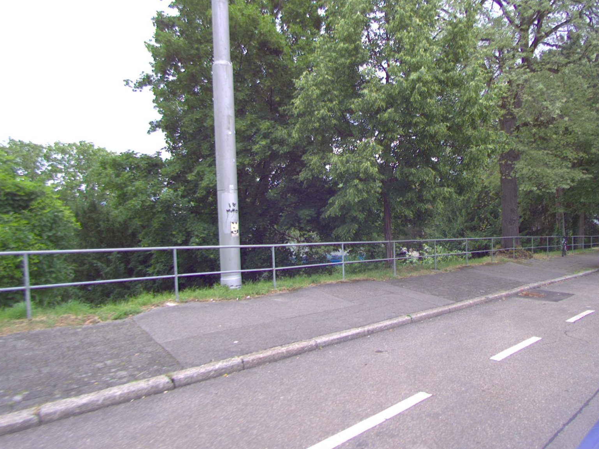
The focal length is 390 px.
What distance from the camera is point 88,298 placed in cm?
1539

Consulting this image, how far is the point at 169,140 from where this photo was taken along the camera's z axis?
1394cm

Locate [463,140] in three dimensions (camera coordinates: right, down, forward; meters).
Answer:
(4.35, -2.14, 10.11)

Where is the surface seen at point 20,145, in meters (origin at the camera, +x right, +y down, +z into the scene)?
(-28.16, -7.63, 39.50)

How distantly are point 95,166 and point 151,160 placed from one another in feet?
5.67

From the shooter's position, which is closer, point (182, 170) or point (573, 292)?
point (573, 292)

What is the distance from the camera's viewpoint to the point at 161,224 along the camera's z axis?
13.2 metres

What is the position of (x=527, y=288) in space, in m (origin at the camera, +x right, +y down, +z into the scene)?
(5.72, 1.54, 9.60)

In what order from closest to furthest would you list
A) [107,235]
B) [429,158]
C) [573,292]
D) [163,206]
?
[573,292] → [429,158] → [163,206] → [107,235]

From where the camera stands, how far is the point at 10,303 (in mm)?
6703

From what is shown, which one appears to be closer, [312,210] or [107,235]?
[312,210]

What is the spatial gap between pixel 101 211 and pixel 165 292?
399 centimetres

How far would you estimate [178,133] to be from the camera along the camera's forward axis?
43.2ft

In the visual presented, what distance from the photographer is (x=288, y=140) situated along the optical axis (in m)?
10.6

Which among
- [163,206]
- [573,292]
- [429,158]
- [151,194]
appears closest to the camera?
[573,292]

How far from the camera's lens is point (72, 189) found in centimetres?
3902

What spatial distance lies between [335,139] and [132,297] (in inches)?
388

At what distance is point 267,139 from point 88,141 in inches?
1564

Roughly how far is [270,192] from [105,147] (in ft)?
143

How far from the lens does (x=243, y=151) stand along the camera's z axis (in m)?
11.3

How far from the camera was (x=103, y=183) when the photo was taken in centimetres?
1150

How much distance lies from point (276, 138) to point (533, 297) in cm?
728

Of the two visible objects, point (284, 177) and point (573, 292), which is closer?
point (573, 292)
